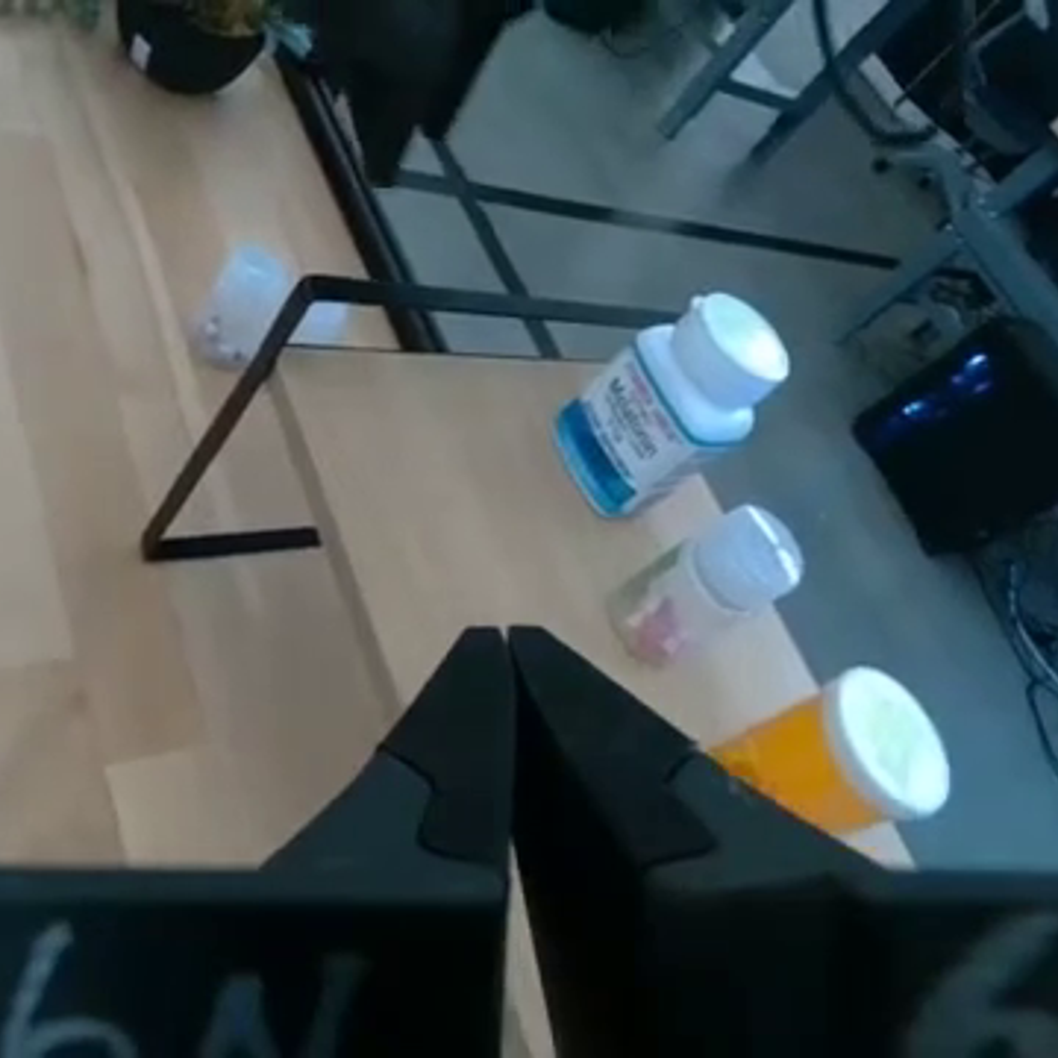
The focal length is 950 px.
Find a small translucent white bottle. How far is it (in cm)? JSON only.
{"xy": [730, 571], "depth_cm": 30.8}
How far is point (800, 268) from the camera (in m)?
3.298
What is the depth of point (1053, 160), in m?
2.579
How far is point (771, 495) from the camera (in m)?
2.433
